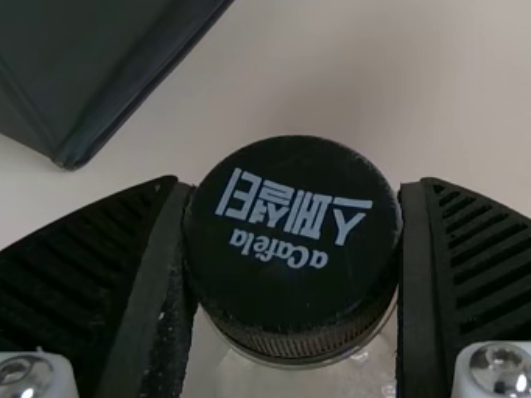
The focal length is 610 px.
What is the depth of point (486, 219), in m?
0.108
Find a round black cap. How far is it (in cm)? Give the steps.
Position in the image: (295, 224)
Opposite edges: (281, 360), (300, 137)
Size in the image = √((300 - 281)² + (360 - 137)²) = 224 px
Actual size ≈ 4.2 cm
Distance from the camera = focal length × actual size / size in the image = 610 × 4.2 / 224 = 11.4 cm
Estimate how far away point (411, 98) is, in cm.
38.3
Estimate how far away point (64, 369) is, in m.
0.069
